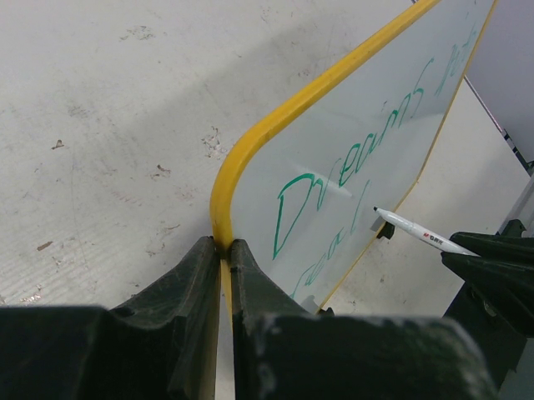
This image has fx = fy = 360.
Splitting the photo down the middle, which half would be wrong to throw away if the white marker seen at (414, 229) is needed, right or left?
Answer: right
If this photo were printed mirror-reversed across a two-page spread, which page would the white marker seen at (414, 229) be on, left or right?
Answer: left
